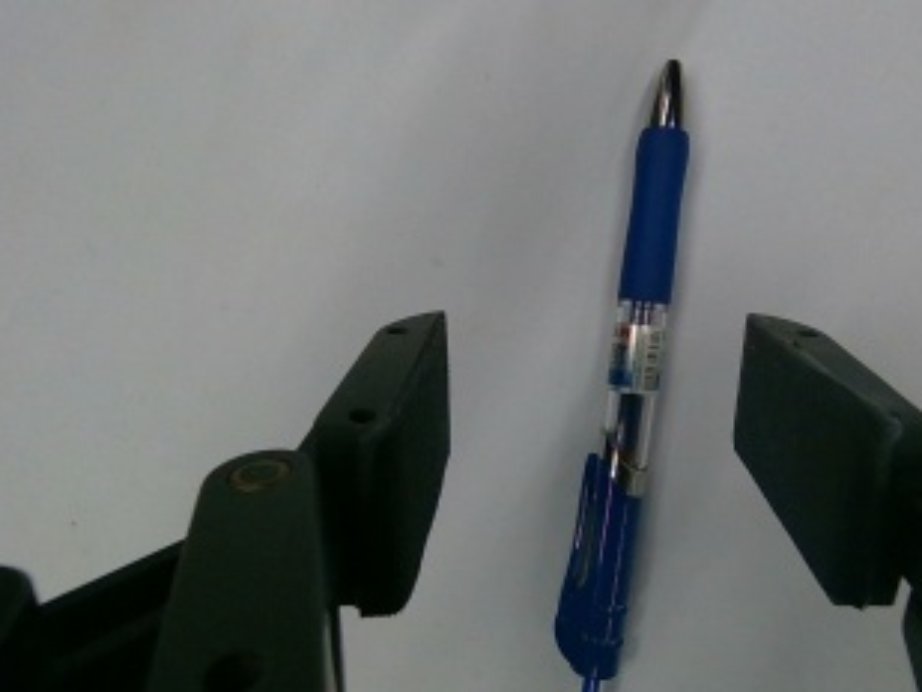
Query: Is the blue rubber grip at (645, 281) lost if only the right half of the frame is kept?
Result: No
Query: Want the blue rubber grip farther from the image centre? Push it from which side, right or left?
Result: Left
